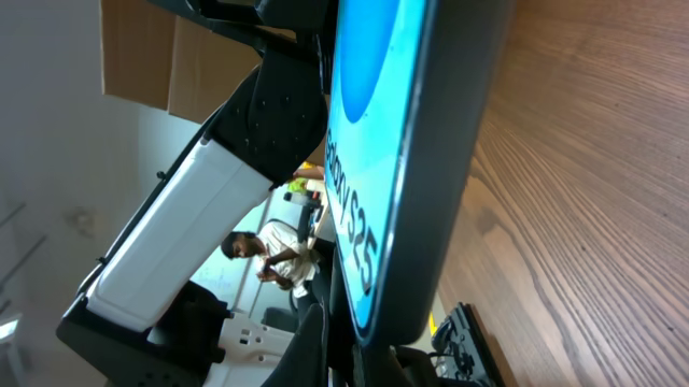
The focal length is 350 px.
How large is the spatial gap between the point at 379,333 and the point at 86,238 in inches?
146.55

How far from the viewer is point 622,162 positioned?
375 millimetres

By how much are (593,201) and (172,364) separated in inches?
18.04

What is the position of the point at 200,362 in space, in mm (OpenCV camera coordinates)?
(-122, 148, 301)

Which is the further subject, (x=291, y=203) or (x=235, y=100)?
(x=291, y=203)

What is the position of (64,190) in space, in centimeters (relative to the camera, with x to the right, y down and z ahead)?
(-228.0, -1.6, 284.2)

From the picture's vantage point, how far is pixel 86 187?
2.861 metres

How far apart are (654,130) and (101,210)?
351.4 centimetres

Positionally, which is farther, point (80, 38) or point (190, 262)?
point (80, 38)

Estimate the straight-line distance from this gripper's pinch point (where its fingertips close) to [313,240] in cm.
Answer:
233.4

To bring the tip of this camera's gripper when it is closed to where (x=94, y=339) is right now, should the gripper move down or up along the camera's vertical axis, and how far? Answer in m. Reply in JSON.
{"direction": "down", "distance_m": 0.076}

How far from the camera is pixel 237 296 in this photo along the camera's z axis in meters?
3.335

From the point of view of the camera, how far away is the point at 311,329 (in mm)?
76

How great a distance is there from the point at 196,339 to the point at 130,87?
68.2cm

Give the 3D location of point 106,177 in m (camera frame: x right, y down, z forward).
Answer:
(-1.941, -0.123, 2.857)

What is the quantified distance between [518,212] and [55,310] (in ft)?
13.373

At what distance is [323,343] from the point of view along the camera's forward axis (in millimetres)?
70

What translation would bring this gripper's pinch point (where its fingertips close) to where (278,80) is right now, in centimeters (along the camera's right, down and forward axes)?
(-3.5, -9.9, 10.2)

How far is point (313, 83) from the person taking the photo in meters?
0.198

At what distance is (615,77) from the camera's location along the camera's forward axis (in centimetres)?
41.1

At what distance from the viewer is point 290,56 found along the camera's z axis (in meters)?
0.192

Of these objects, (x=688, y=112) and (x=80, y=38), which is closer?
(x=688, y=112)

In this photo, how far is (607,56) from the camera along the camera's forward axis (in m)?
0.429

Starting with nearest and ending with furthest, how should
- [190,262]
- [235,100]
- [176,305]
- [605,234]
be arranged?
[235,100], [190,262], [176,305], [605,234]

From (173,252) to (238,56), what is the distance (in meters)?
0.591

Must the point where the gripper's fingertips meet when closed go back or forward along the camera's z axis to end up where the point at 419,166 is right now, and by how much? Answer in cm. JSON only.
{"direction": "back", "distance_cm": 5.9}

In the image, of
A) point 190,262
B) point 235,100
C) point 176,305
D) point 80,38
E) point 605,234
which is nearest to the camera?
point 235,100
